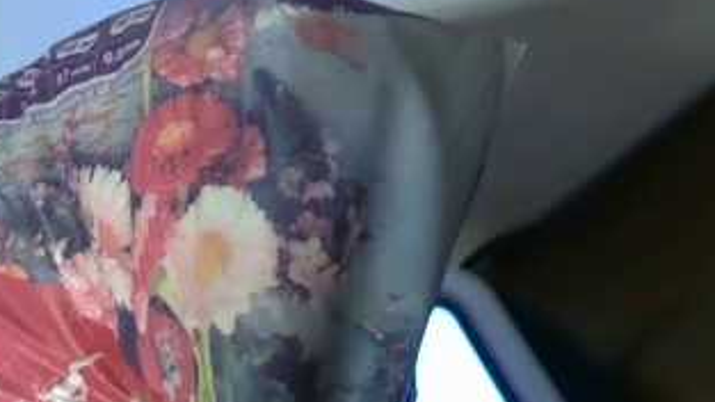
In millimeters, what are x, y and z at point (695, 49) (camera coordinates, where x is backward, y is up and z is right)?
(-282, 53, 118)

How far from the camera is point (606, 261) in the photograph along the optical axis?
0.30 meters

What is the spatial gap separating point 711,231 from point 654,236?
0.065 feet

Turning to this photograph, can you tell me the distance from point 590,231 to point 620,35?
0.08 meters

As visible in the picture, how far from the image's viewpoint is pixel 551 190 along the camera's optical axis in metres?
0.32

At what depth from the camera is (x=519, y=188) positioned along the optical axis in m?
0.32

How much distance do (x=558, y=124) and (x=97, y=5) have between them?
0.17 meters

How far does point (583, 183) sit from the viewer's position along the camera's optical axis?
0.32 meters

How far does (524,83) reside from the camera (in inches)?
10.98

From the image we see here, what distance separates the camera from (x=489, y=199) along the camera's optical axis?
318 mm

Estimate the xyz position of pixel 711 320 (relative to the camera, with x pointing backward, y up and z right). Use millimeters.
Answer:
(-265, -40, 117)

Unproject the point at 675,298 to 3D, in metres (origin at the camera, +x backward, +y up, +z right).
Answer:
(-0.277, -0.034, 0.110)

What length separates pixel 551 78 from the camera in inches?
11.01

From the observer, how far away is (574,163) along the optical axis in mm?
310

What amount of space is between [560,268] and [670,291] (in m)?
0.05

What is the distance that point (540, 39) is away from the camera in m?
0.27
